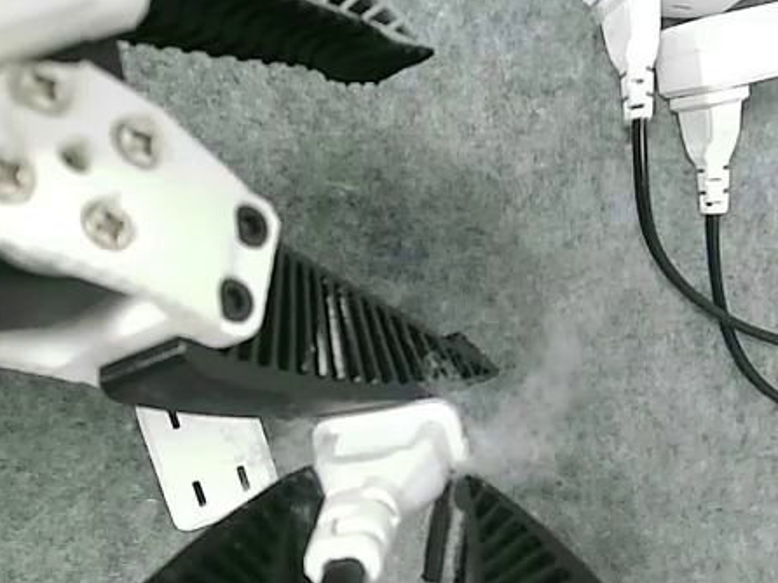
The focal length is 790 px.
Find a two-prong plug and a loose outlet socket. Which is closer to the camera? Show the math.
Two-prong plug: pixel (382, 449), depth ≈ 13.1 cm
Loose outlet socket: pixel (208, 463), depth ≈ 23.0 cm
Comparison: 13.1 < 23.0
Answer: two-prong plug
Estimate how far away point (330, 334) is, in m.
0.140
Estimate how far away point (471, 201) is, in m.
0.258
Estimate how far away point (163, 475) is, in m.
0.228
